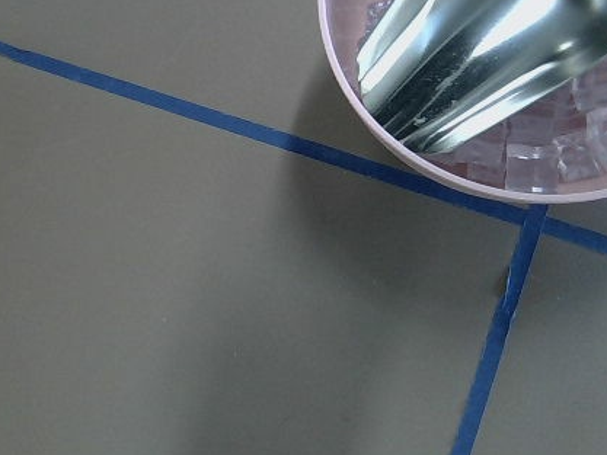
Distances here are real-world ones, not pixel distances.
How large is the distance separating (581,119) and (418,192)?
0.310 feet

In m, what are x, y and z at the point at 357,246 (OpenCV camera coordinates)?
(0.031, 0.011, 0.389)

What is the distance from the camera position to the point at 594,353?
37.1 cm

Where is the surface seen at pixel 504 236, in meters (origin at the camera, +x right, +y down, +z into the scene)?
(0.112, 0.005, 0.384)

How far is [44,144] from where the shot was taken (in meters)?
0.414

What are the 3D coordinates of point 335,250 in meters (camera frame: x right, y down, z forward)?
(0.018, 0.013, 0.390)

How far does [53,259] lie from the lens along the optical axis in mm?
401

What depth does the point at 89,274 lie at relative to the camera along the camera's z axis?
1.306ft

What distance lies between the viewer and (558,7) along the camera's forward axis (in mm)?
318

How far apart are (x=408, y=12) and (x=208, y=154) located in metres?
0.145

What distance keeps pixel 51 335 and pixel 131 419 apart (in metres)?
0.069

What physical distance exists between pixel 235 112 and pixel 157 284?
0.373ft

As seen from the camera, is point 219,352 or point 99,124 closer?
point 219,352

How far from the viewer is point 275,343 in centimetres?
38.3

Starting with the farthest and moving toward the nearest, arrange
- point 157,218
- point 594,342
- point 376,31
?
point 157,218 → point 594,342 → point 376,31

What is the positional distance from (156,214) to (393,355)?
0.161m

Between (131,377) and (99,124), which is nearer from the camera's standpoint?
(131,377)

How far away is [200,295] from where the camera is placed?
15.40 inches

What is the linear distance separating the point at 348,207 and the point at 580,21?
15.3 centimetres

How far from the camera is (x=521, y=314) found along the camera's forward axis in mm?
376

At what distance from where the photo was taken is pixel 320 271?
15.28 inches

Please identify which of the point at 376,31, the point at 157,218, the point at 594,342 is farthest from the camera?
the point at 157,218

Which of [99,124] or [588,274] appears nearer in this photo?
[588,274]
